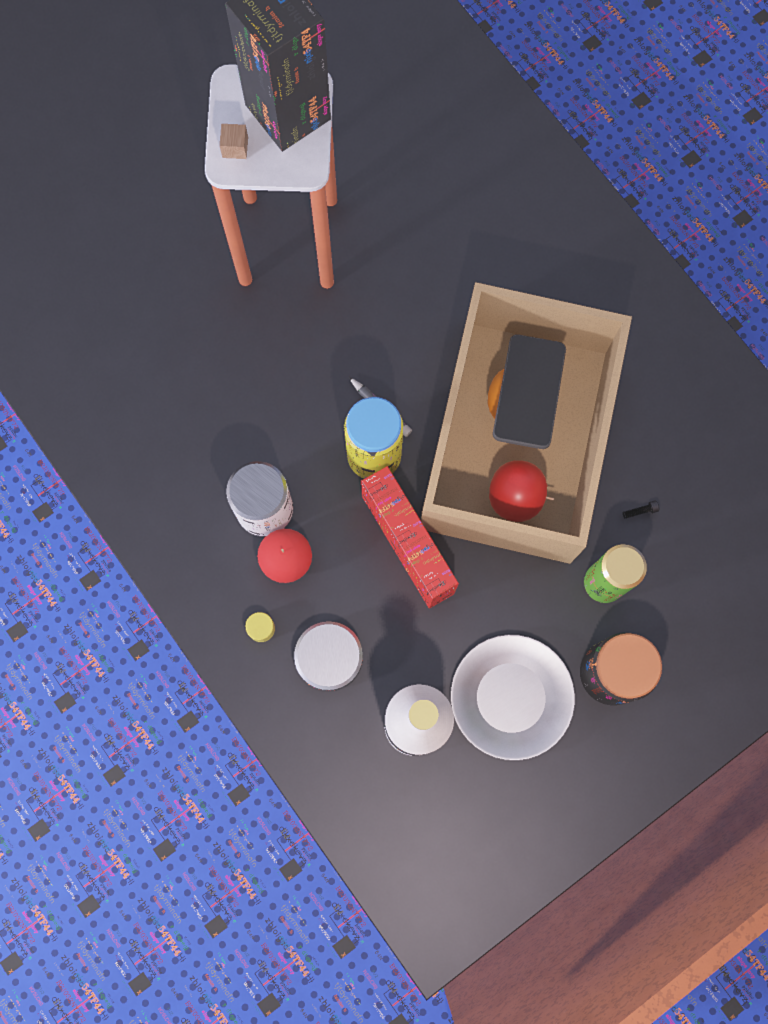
Where along the depth axis is the can at pixel <328, 656>, counting from the camera (m)? Tell me briefly.
Depth: 1.50 m.

how far between point <119, 451> and the can at pixel <328, 656>
Measure in m. Tell me briefly.
Approximately 0.39 m.

How far into the scene is the plate at pixel <512, 697>, counting from the camera (m)? Tell me briefly.
Maybe 1.52 m.

Depth to point <119, 451>, please. Measure in m. Tell me briefly.
1.59 m from the camera.

Estimate how far from the lens point <665, 46> is. Measure in m. Tell me briefly.
2.42 m or so.

